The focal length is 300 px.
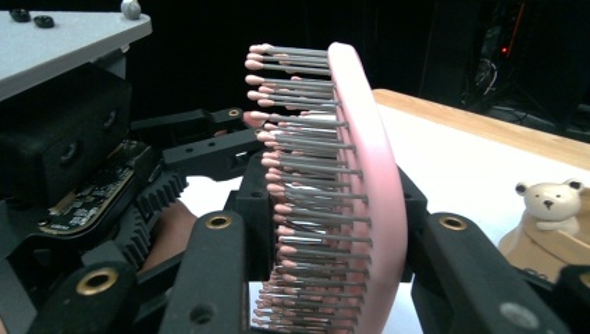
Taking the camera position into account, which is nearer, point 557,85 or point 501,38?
point 557,85

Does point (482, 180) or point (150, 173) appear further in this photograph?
point (482, 180)

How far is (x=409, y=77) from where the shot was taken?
1.38 metres

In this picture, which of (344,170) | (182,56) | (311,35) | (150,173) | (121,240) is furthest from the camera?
(311,35)

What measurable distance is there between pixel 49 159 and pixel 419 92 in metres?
1.47

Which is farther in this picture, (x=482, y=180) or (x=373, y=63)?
(x=373, y=63)

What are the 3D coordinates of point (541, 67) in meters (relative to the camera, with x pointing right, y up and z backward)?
(1.219, 0.489, -1.478)

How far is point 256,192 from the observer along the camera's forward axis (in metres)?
0.08

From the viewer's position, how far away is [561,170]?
35.4cm

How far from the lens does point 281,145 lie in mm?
90

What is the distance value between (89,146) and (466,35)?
156.4 centimetres

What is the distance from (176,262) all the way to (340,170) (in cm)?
4.6

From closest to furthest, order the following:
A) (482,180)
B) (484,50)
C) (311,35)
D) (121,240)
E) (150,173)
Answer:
(121,240), (150,173), (482,180), (311,35), (484,50)

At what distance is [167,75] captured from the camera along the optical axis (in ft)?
3.40

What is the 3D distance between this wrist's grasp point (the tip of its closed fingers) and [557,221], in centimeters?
19.0

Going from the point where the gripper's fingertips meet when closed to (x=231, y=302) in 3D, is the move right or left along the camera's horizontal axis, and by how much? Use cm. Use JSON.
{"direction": "left", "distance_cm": 1.9}

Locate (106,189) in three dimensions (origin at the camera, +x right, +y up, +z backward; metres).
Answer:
(-0.070, -0.009, -0.112)

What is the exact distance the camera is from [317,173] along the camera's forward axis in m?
0.09

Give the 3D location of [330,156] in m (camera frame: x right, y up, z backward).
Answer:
(0.010, 0.003, -0.087)

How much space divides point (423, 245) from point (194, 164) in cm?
10.2

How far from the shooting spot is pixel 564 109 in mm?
1343

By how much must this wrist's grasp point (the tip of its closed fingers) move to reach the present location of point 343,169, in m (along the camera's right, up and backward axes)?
(0.004, 0.006, 0.035)

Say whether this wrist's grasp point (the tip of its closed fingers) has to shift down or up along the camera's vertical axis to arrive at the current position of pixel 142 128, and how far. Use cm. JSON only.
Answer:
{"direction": "up", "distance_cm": 2.5}

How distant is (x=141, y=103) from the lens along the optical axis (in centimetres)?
102.3

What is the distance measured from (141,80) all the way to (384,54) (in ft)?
3.50

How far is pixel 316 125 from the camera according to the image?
3.53 inches
